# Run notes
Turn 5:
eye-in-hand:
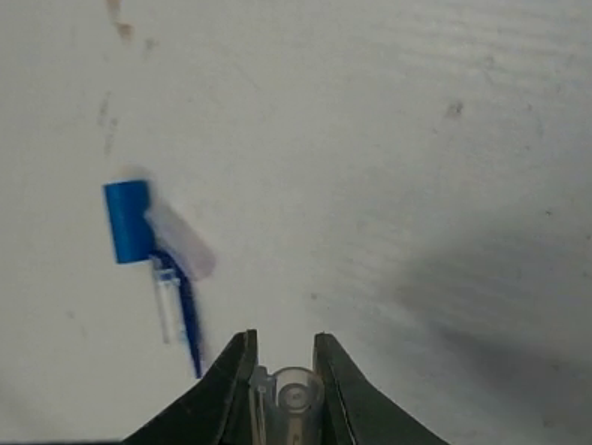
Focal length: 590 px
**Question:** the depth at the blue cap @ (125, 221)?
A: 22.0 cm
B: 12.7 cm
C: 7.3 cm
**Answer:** A

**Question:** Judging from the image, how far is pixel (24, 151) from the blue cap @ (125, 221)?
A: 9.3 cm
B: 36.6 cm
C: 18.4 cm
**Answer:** A

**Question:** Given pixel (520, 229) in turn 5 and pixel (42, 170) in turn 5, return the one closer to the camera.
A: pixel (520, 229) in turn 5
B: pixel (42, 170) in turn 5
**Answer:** A

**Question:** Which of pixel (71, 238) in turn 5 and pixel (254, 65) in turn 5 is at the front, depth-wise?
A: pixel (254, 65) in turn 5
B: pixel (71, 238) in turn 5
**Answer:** A

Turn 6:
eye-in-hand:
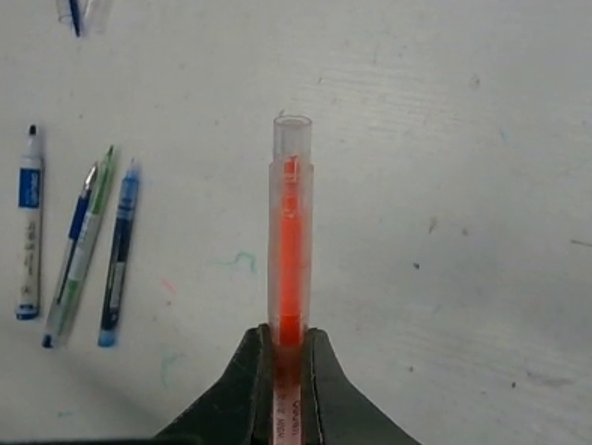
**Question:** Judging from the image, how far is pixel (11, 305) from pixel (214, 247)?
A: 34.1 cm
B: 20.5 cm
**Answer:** B

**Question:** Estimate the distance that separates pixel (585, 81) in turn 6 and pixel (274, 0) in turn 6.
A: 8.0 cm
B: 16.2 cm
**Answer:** B

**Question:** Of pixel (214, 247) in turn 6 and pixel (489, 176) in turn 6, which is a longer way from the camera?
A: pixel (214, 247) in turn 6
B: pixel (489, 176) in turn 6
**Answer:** A

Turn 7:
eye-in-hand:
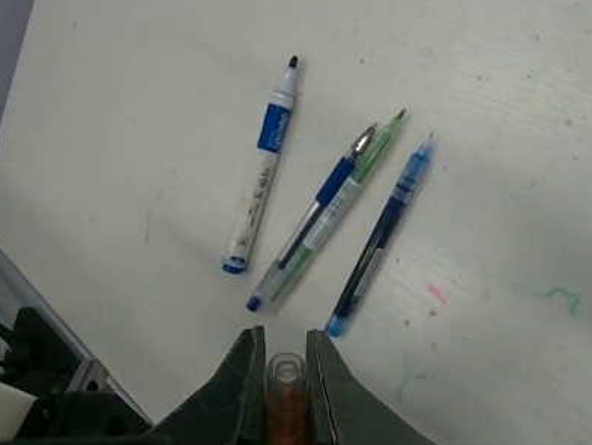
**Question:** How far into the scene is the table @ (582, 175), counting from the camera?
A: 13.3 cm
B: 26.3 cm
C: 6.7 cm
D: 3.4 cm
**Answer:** B

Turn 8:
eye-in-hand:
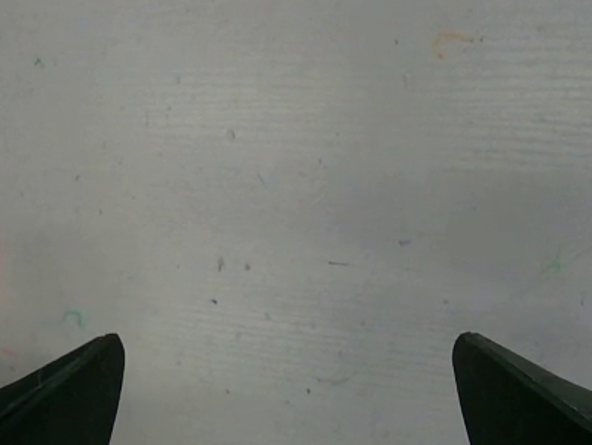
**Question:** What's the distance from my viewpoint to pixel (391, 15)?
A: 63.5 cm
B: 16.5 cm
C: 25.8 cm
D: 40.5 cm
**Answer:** C

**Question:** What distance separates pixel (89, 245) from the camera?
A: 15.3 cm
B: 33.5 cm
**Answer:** B

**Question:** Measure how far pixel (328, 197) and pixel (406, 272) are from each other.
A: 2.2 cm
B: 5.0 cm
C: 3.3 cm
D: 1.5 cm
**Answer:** B

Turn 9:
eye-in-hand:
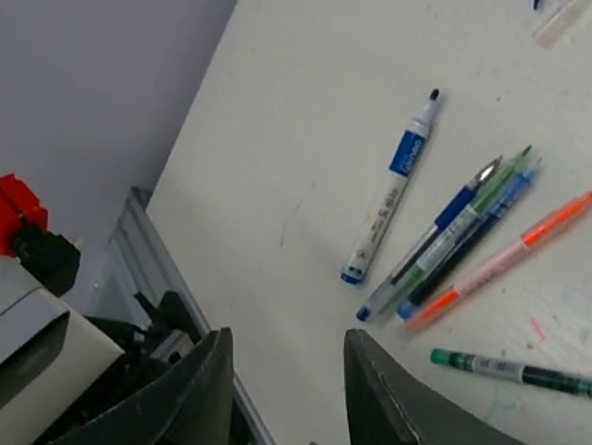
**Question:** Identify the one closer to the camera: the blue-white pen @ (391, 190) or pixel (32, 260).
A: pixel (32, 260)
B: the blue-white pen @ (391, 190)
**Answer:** A

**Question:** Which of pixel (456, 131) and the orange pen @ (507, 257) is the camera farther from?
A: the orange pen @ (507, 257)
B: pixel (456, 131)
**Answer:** B

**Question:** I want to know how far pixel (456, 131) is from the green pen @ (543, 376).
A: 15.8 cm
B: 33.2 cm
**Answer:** A

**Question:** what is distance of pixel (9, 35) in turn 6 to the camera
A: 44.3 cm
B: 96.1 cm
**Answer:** A

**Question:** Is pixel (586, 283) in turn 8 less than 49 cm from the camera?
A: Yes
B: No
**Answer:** A

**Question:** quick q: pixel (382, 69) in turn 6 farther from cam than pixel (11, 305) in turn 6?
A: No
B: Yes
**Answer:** A

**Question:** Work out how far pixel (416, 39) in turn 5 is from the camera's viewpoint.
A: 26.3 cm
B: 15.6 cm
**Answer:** B

